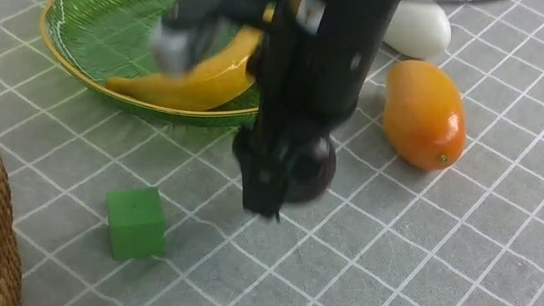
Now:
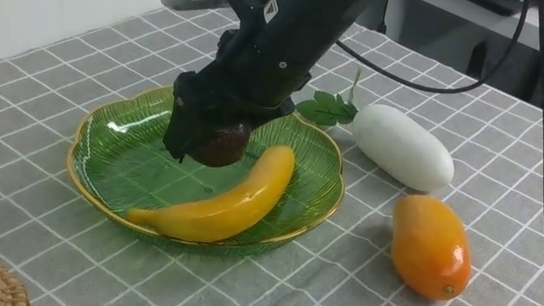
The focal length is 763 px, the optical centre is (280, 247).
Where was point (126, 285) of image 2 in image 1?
[109, 157]
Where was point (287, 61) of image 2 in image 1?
moved
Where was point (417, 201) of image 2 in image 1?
[410, 67]
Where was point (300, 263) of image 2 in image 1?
hidden
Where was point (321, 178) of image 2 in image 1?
hidden
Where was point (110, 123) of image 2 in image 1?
out of view
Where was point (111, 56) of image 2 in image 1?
out of view
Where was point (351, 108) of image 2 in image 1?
out of view
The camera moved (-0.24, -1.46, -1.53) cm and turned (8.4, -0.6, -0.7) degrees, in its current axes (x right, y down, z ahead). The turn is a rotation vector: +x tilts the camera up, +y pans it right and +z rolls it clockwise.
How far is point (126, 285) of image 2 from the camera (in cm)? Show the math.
Same point in image 1: (109, 157)
Lens distortion: small
With the camera's turn undone = (109, 157) rotated by (-8.4, 0.6, 0.7) degrees = (119, 267)
Disparity in y = 267 − 285 = -18 px
Pixels from centre = 267 − 247 = 20 px
Depth = (focal length × move down − pixels from centre × move ahead) ÷ disparity = (763 × (-1.46) − 20 × (-1.53)) ÷ (-18) = (-1113.98 − (-30.6)) ÷ (-18) = -1083.38 ÷ (-18) = 60.2 cm
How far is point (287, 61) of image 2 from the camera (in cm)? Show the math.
Same point in image 1: it moved, so can't triangulate
Depth by eye ≈ 55.2 cm
